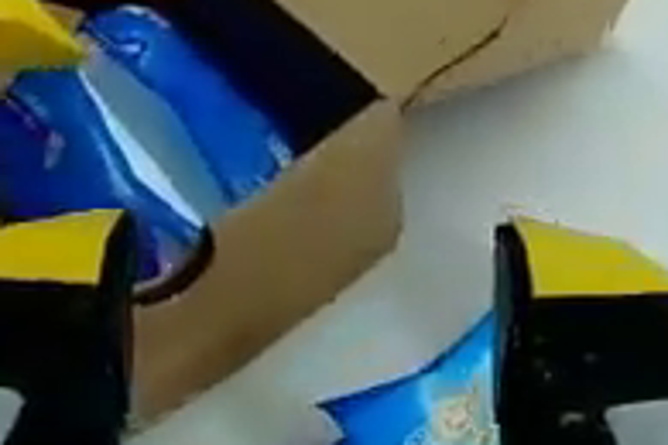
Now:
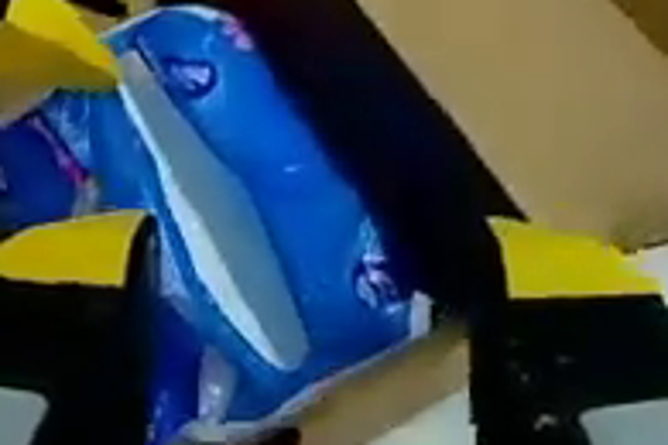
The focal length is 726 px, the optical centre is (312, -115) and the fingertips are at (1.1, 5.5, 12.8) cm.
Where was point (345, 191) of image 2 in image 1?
[255, 114]
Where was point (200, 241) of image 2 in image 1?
[144, 162]
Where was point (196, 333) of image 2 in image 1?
[154, 227]
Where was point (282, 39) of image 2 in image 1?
[196, 18]
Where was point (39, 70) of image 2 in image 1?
[14, 51]
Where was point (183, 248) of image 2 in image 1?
[136, 167]
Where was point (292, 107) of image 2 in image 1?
[208, 62]
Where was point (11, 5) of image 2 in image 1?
out of view
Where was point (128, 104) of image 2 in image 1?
[81, 76]
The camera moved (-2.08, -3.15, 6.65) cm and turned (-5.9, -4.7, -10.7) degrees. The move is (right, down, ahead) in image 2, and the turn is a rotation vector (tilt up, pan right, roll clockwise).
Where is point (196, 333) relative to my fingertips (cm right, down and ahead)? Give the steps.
In image 1: (154, 227)
Lens distortion: too large to triangulate
Estimated depth ~ 14.6 cm
Right of the camera ~ -2.7 cm
Down from the camera ~ 10.6 cm
From the fingertips = (right, down, depth) - fingertips = (-2.7, 10.6, 14.6) - (1.1, 5.5, 12.8) = (-3.8, 5.1, 1.8) cm
Between the fingers? no
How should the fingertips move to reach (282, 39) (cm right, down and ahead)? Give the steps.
In image 1: (196, 18)
Lens distortion: small
Corrected for the turn = (196, 18) rotated by (5.9, 4.7, 10.7) degrees = (242, -76)
Disparity in y = -76 - 39 = -115 px
Pixels from centre = -76 - (-115) = 39 px
Depth = (focal length * move down - pixels from centre * move ahead) / disparity = (726 * (-3.15) - 39 * 6.65) / (-115) = (-2286.9 - 259.35) / (-115) = -2546.25 / (-115) = 22.1 cm
Right of the camera = (x - centre x) * depth / focal length = (282 - 312) * 22.1 / 726 = -0.9 cm
Down from the camera = (y - centre y) * depth / focal length = (39 - (-115)) * 22.1 / 726 = 4.7 cm
From the fingertips = (right, down, depth) - fingertips = (-0.9, 4.7, 22.1) - (1.1, 5.5, 12.8) = (-2.0, -0.8, 9.3) cm
Between the fingers? no
